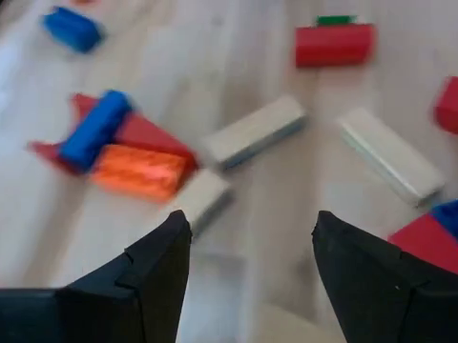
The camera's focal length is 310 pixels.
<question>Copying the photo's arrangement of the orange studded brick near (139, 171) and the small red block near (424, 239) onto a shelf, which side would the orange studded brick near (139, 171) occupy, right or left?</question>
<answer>left</answer>
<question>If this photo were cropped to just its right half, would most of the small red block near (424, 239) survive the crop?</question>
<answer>yes</answer>
